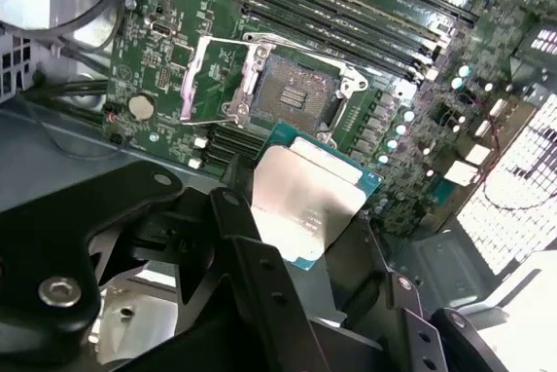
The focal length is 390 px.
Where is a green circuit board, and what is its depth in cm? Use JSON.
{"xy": [357, 69], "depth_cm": 29.5}
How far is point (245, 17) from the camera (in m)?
0.277
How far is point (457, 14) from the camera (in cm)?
27.1
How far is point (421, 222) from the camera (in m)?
0.346
